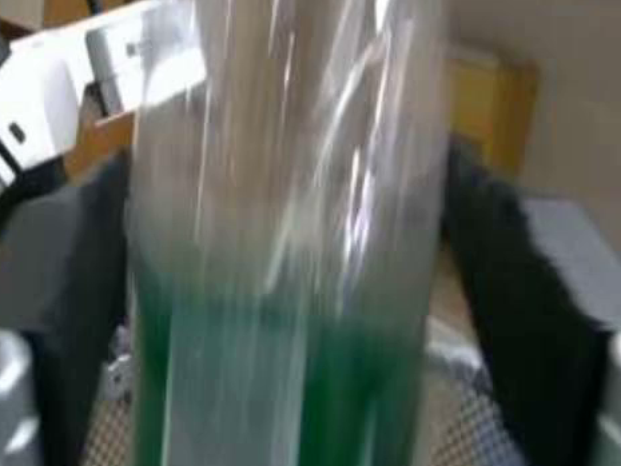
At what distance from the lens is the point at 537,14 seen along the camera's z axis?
1.66 m

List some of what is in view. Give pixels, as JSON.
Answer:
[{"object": "bottle", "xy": [291, 159]}]

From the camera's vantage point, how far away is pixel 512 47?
1709mm

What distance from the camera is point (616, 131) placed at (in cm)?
160.6

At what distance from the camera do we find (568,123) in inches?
65.41

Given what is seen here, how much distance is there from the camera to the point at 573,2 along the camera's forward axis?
161.4cm

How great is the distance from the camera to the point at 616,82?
1.59m
